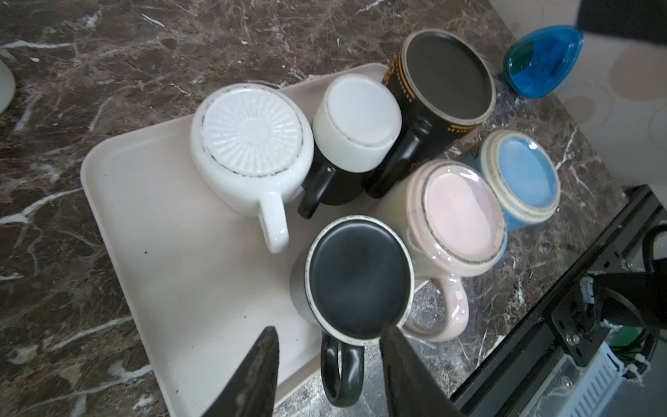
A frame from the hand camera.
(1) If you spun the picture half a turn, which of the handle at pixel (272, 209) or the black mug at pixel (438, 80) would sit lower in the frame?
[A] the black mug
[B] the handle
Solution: A
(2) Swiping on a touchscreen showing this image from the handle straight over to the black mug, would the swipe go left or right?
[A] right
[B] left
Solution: A
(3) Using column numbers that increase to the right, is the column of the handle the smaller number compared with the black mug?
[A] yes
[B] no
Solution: A
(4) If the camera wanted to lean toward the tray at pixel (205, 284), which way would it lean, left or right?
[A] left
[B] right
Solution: A
